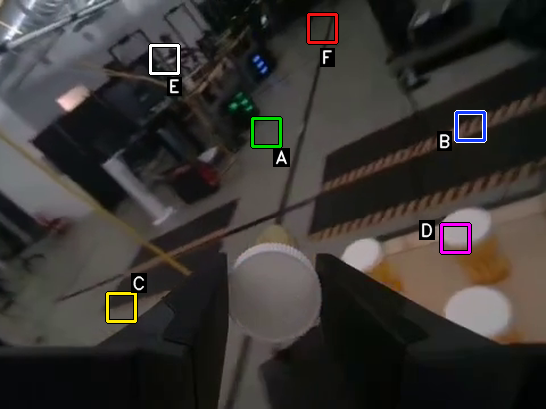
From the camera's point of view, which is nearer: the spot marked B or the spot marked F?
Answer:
The spot marked B.
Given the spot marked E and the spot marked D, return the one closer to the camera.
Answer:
The spot marked D.
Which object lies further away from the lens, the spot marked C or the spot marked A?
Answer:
The spot marked A.
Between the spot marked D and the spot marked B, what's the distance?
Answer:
Around 206 centimetres.
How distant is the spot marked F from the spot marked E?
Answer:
Around 254 centimetres.
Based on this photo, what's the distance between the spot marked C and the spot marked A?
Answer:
Around 245 centimetres.
